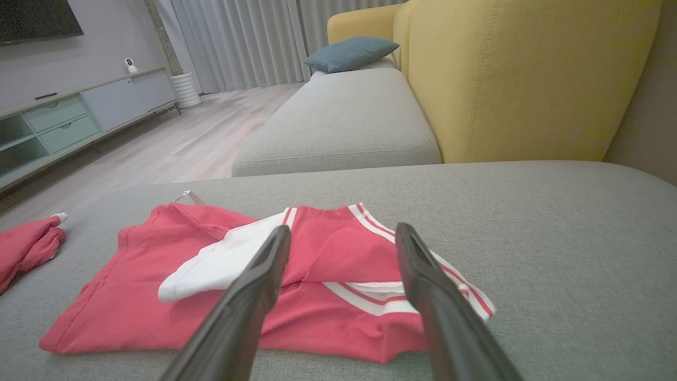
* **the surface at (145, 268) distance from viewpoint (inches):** 12.4
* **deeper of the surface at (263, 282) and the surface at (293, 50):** surface at (293, 50)
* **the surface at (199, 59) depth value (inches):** 140.6
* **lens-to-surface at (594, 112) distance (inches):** 18.2
